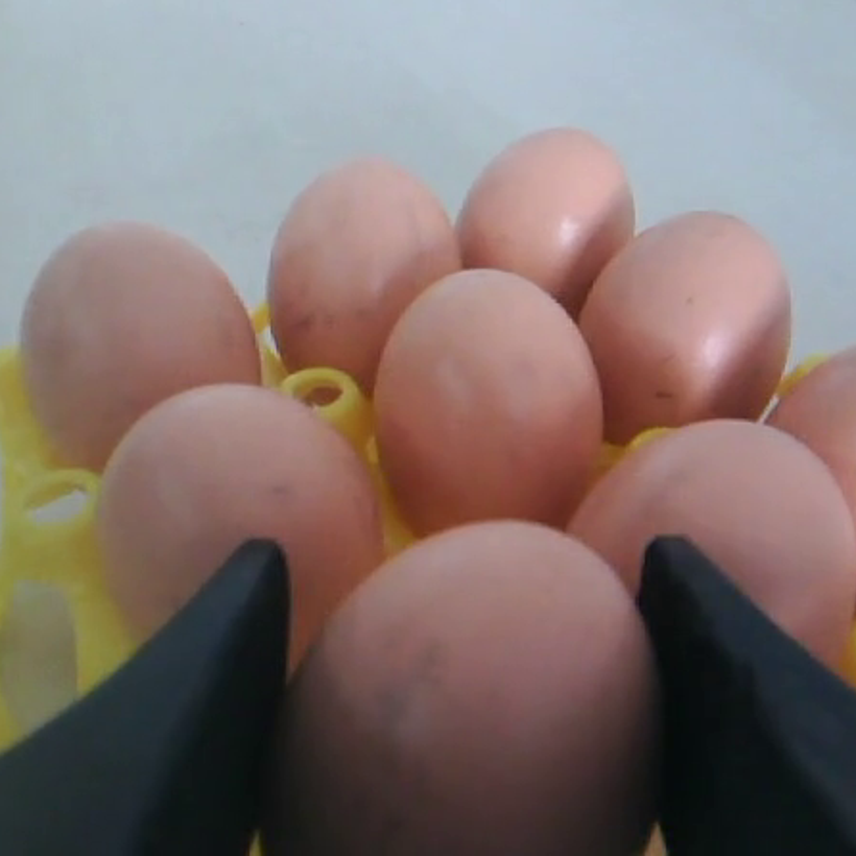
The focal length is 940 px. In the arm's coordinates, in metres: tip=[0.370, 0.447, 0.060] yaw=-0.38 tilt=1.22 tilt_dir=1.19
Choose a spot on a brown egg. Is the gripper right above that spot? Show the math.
Brown egg: pixel (465, 703)
Spot straight below the gripper: (466, 607)
Error right in the picture ≈ -0.001 m
Error up in the picture ≈ -0.025 m
Picture right, in the arm's axes = (cos(yaw), sin(yaw)) = (cos(-0.38), sin(-0.38)) = (0.929, -0.371)
Picture up, in the arm's axes = (-sin(yaw), cos(yaw)) = (0.371, 0.929)
Move = error right · picture right + error up · picture up = -0.001 · (0.929, -0.371) + (-0.025) · (0.371, 0.929) = (-0.010, -0.023) m
Target = tip + move = (0.370, 0.447) + (-0.010, -0.023) = (0.360, 0.424) m
Distance to move = √((-0.010)² + (-0.023)²) = 0.025 m
Lined up (within 0.02 m)? 0.025 ≥ 0.02, so no
